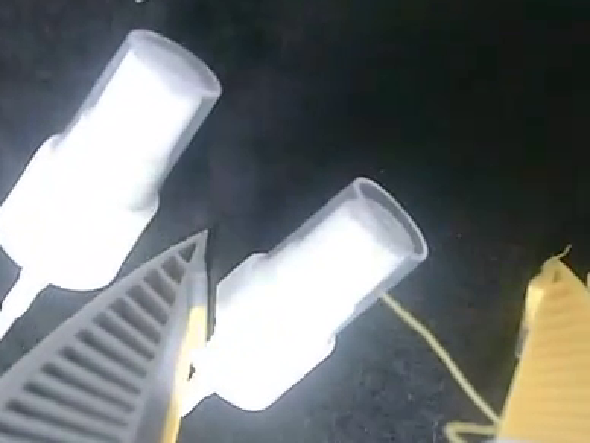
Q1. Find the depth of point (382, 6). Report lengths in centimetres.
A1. around 11.5 cm

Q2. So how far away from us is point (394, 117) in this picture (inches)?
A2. around 4.9 in

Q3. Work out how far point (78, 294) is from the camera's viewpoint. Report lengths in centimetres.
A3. around 15.2 cm

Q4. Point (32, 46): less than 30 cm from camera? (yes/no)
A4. yes

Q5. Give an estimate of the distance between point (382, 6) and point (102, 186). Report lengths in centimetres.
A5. around 5.7 cm

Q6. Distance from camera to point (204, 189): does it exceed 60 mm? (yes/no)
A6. yes

